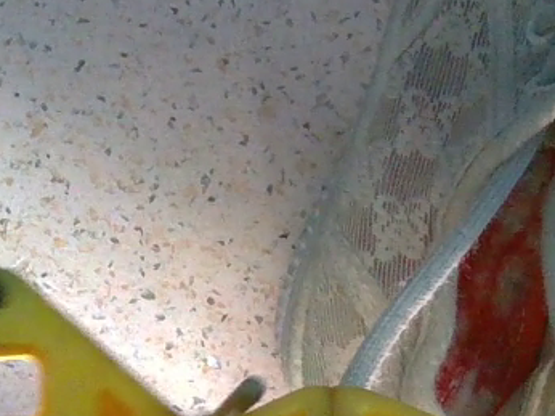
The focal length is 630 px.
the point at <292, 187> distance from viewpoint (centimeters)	19.9
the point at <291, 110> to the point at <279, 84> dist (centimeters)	0.9
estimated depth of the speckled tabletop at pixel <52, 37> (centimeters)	20.7
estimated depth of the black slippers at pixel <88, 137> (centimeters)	Can't see any black slippers.
